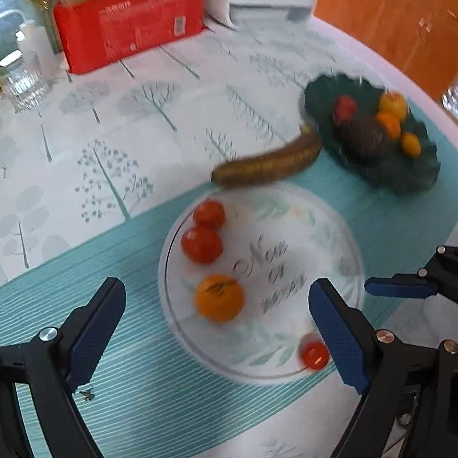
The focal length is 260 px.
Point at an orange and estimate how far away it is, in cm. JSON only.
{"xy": [219, 298], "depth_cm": 19.0}
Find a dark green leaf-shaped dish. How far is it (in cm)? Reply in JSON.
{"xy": [397, 172], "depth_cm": 28.7}
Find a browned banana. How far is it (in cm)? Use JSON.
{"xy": [294, 157], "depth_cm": 25.8}
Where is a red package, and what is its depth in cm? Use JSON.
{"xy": [101, 30], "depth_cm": 32.1}
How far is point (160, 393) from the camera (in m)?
0.178
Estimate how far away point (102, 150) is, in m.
0.296
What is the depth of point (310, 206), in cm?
26.9
